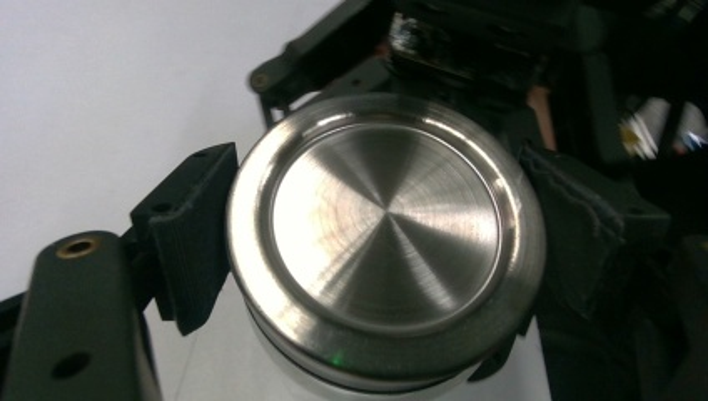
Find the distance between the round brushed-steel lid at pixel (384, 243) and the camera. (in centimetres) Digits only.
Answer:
8
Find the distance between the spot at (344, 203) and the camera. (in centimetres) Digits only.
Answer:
8
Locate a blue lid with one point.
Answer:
blue lid not found
